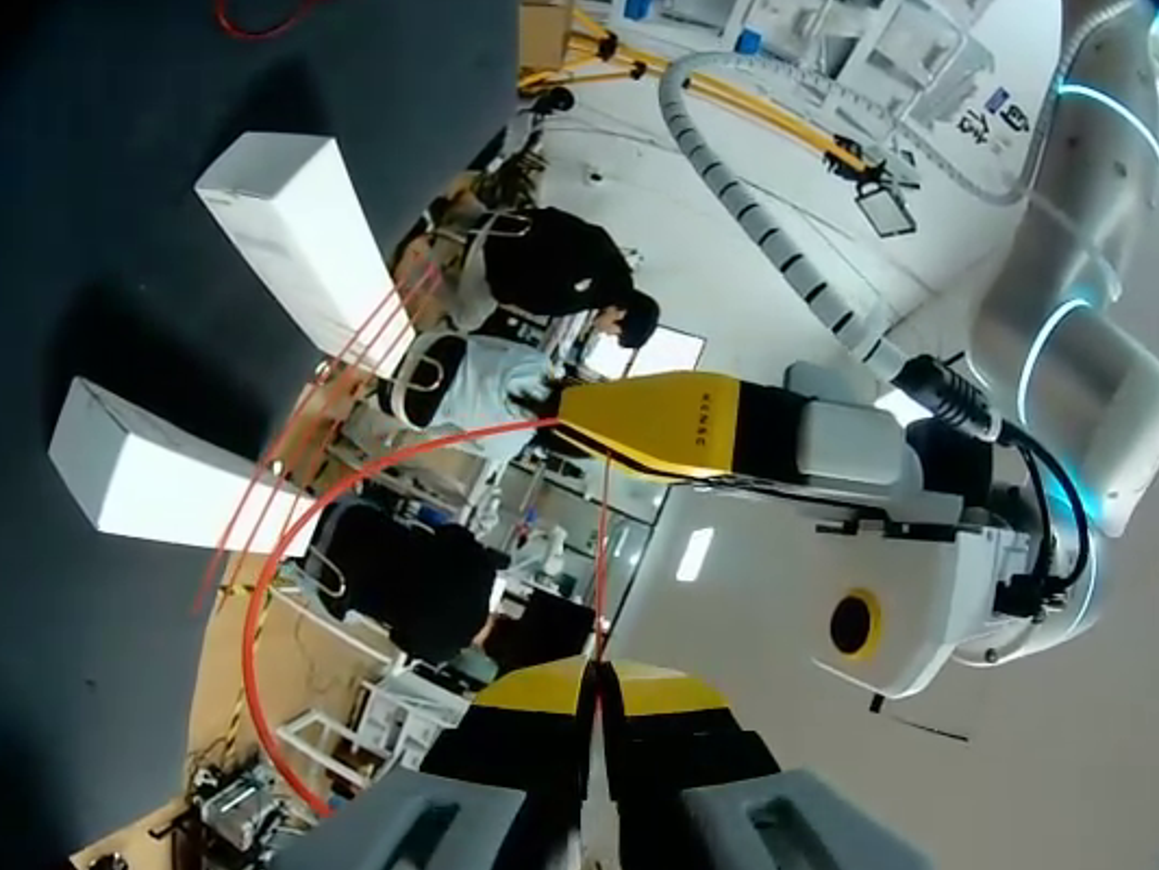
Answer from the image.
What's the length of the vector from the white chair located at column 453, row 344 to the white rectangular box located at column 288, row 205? 47.7 inches
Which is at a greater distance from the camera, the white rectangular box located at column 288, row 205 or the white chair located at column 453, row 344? The white chair
